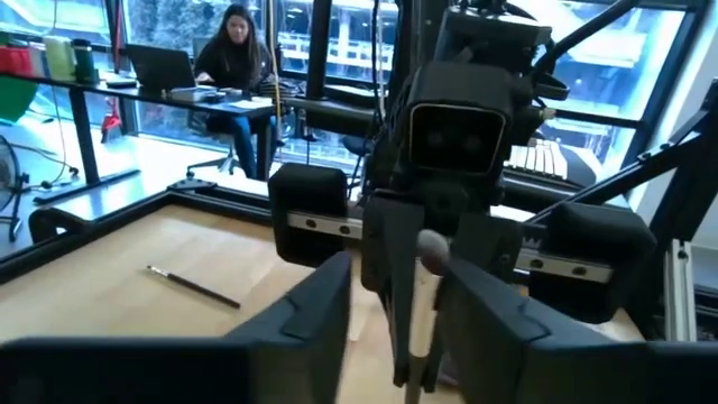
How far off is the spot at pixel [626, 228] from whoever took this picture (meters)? Its depth is about 0.173 m.
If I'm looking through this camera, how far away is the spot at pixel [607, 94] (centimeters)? Its depth is about 286.3 cm.
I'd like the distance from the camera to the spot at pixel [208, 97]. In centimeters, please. About 184.2 cm.
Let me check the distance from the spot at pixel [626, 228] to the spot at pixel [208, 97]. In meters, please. Looks like 1.985 m.
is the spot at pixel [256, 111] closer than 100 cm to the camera nope
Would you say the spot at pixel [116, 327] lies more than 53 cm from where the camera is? nope
